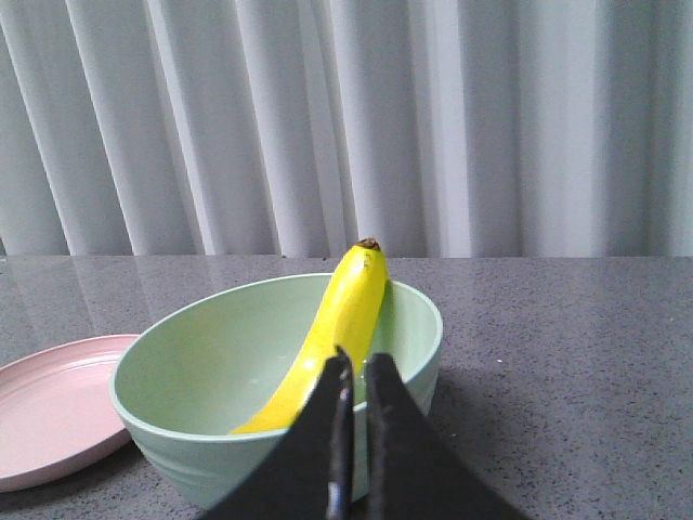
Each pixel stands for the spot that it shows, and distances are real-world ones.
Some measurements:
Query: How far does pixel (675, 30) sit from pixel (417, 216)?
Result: Around 35.8 cm, point to point.
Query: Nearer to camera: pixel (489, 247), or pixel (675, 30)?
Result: Pixel (675, 30), I think.
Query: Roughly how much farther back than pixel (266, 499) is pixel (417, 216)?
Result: Something like 67.6 cm.
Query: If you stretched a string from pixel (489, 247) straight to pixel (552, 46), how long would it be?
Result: About 25.3 cm.
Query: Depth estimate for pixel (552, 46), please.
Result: That's 60.6 cm.
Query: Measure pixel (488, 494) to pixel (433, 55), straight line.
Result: Estimated: 65.1 cm.
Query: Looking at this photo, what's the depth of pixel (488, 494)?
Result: Around 6.5 cm.
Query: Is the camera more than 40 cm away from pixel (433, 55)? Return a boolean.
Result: true
